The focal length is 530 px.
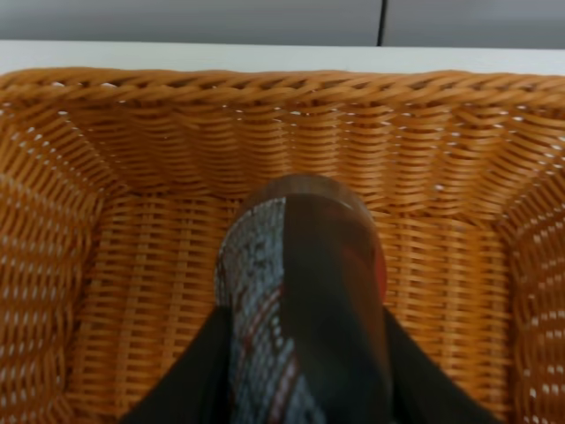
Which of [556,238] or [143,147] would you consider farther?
[143,147]

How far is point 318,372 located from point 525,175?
204mm

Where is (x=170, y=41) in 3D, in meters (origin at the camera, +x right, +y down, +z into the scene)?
(-0.074, -0.118, 0.362)

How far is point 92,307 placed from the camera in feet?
0.935

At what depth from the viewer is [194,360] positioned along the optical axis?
3.32 inches

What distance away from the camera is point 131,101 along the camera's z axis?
0.236 metres

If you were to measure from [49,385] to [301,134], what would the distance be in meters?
0.176

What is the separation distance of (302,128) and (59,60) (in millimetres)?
196

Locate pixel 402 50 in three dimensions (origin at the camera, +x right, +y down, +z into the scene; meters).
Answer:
(0.074, -0.100, 0.327)

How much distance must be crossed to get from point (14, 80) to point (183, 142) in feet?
0.254

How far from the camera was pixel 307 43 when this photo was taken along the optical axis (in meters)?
0.353

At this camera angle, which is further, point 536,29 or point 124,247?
point 536,29

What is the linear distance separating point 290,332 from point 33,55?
0.335 metres

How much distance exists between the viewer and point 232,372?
88mm

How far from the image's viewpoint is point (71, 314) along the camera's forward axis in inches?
11.05

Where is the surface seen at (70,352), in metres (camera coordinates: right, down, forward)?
(-0.109, 0.071, 0.279)

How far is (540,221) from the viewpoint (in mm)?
251

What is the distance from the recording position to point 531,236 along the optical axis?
0.258m

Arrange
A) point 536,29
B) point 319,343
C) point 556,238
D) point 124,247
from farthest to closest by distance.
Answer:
1. point 536,29
2. point 124,247
3. point 556,238
4. point 319,343

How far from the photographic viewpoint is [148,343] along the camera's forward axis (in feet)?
0.903

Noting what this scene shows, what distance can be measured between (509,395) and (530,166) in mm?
108

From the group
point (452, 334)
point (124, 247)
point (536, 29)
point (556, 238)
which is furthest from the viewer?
point (536, 29)

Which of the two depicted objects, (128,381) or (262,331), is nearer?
(262,331)
